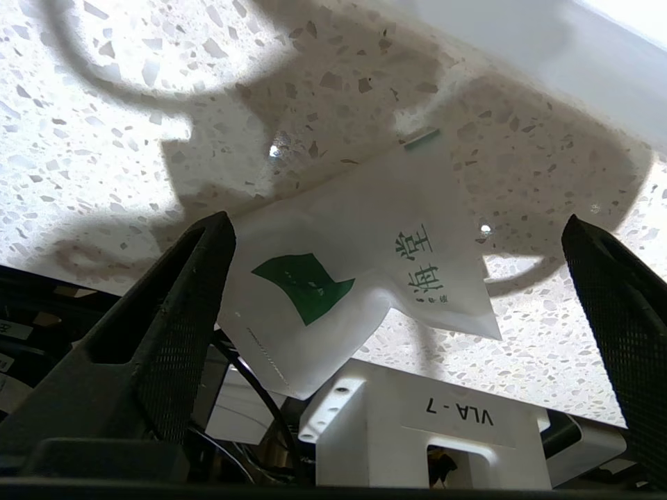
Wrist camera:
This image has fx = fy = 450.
I need to know which of the surface at (x=302, y=381) and the surface at (x=14, y=282) is farther from the camera. the surface at (x=14, y=282)
Which has more distance from the camera: the surface at (x=313, y=207) or the surface at (x=489, y=372)? the surface at (x=489, y=372)
the surface at (x=398, y=131) further than 0.051 metres from cam yes
